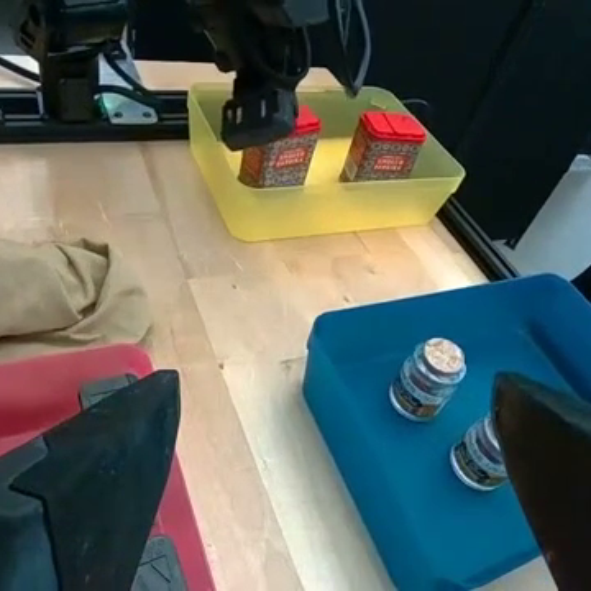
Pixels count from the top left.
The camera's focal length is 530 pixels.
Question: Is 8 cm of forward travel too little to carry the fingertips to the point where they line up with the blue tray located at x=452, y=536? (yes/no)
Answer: yes

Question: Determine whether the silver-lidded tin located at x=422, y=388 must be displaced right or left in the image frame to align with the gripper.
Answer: left

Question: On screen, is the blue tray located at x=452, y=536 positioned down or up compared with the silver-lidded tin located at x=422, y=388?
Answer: down

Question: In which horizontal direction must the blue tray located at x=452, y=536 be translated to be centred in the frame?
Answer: left

